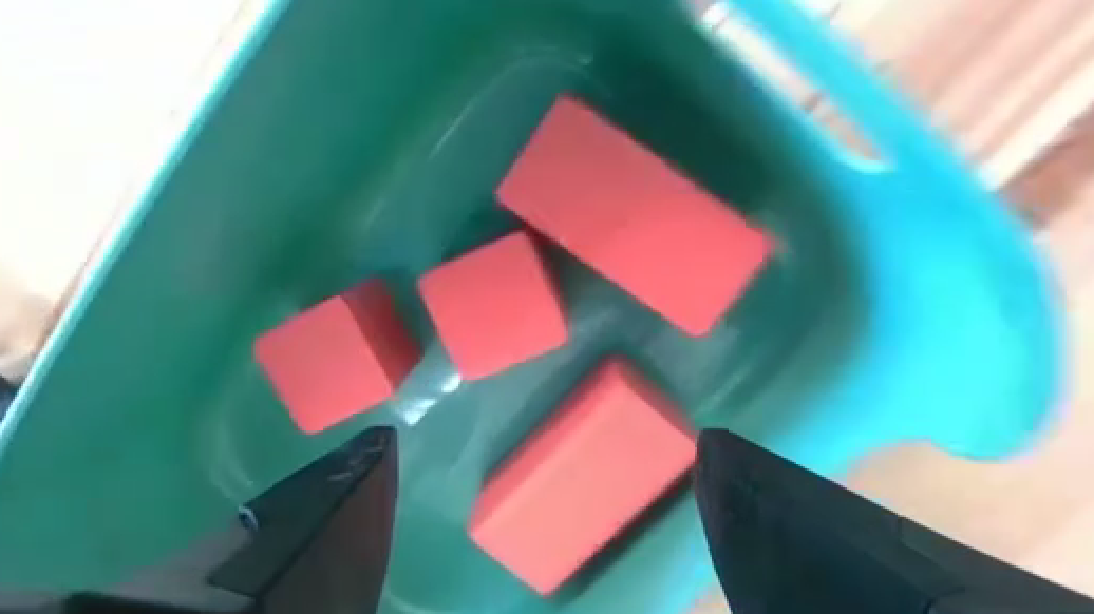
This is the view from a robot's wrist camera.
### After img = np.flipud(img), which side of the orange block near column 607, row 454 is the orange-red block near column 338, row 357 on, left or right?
Left.

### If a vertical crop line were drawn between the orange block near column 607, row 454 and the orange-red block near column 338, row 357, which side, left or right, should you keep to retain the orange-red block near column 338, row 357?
Left.

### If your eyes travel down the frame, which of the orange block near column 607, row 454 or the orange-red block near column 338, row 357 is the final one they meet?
The orange block.

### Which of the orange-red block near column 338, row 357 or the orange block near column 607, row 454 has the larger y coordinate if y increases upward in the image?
The orange-red block.

